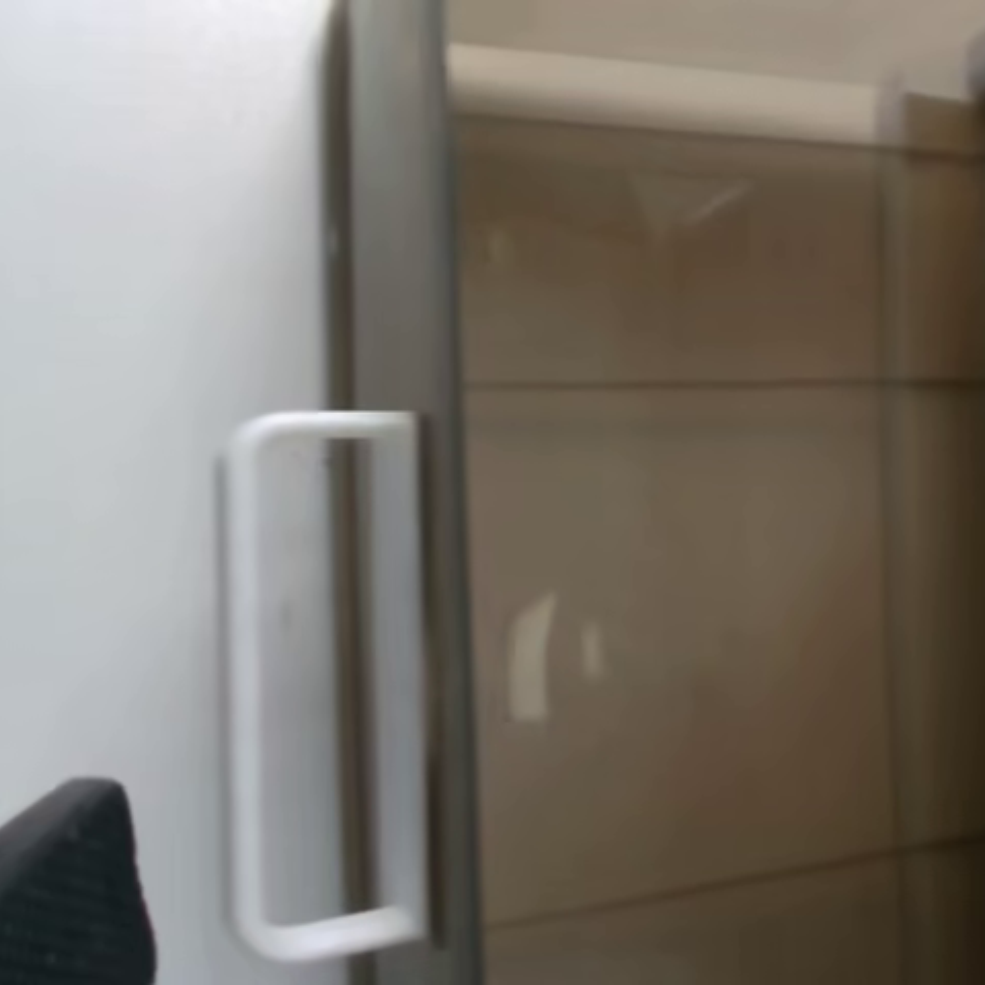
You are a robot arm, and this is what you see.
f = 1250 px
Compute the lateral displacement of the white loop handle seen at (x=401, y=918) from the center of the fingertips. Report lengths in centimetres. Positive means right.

-3.5

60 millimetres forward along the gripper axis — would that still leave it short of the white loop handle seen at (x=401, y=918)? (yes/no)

yes

